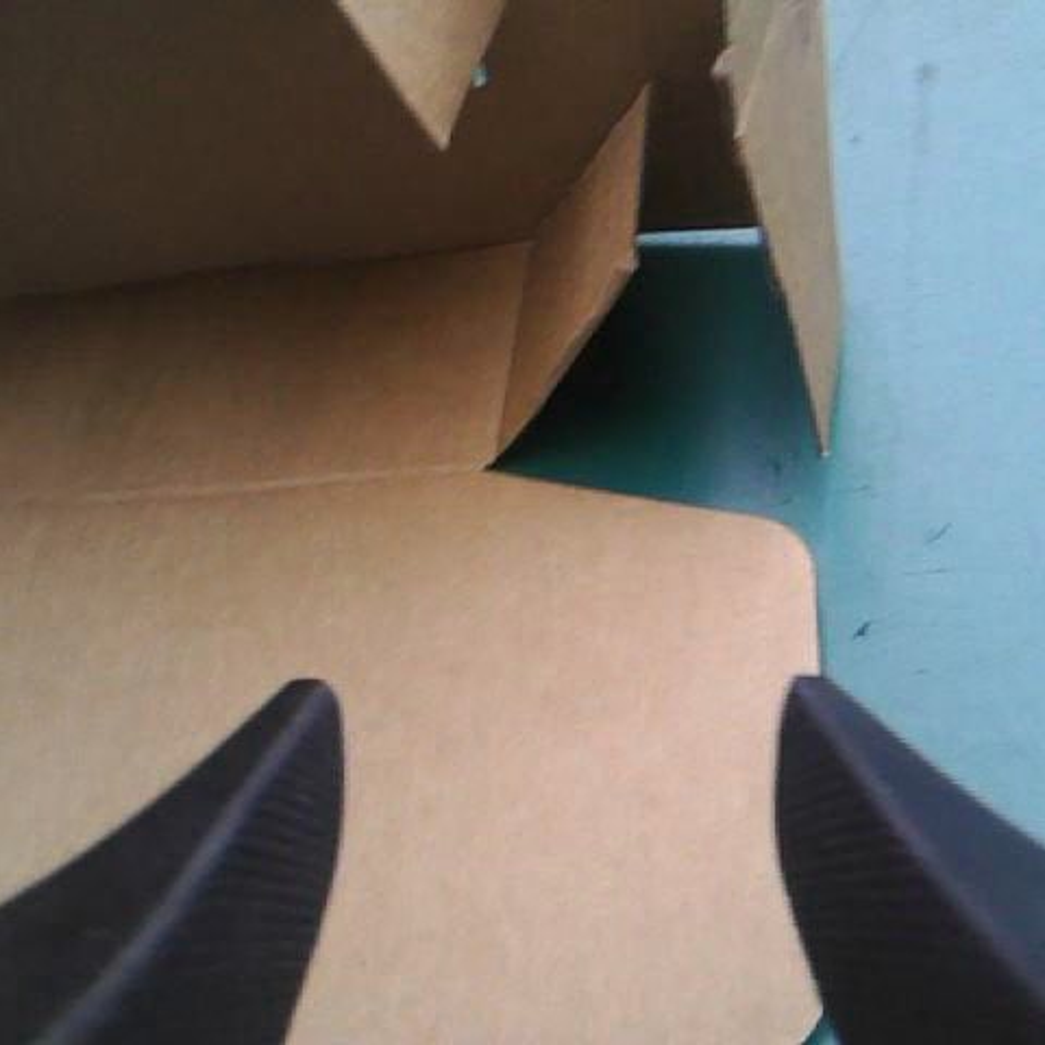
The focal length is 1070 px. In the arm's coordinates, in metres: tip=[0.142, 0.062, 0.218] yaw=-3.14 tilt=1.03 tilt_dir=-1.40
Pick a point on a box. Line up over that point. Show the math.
Box: pixel (281, 612)
Going straight down, the gripper lands at: (703, 993)
Offset right in the image ≈ -0.112 m
Offset up in the image ≈ 0.102 m
Image right, in the arm's axes = (cos(yaw), sin(yaw)) = (cos(-3.14), sin(-3.14)) = (-1.000, -0.002)
Image up, in the arm's axes = (-sin(yaw), cos(yaw)) = (0.002, -1.000)
Move = offset right × image right + offset up × image up = -0.112 × (-1.000, -0.002) + 0.102 × (0.002, -1.000) = (0.112, -0.102) m
Target = tip + move = (0.142, 0.062) + (0.112, -0.102) = (0.254, -0.040) m
Distance to move = √(0.112² + (-0.102)²) = 0.151 m
Lined up to begin with (within 0.02 m)? 0.151 ≥ 0.02, so no
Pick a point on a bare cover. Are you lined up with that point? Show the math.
Bare cover: pixel (497, 697)
Going straight down, the gripper lands at: (703, 993)
Offset right in the image ≈ -0.047 m
Offset up in the image ≈ 0.069 m
Image right, in the arm's axes = (cos(yaw), sin(yaw)) = (cos(-3.14), sin(-3.14)) = (-1.000, -0.002)
Image up, in the arm's axes = (-sin(yaw), cos(yaw)) = (0.002, -1.000)
Move = offset right × image right + offset up × image up = -0.047 × (-1.000, -0.002) + 0.069 × (0.002, -1.000) = (0.047, -0.069) m
Target = tip + move = (0.142, 0.062) + (0.047, -0.069) = (0.189, -0.007) m
Distance to move = √(0.047² + (-0.069)²) = 0.083 m
Lined up (within 0.02 m)? 0.083 ≥ 0.02, so no
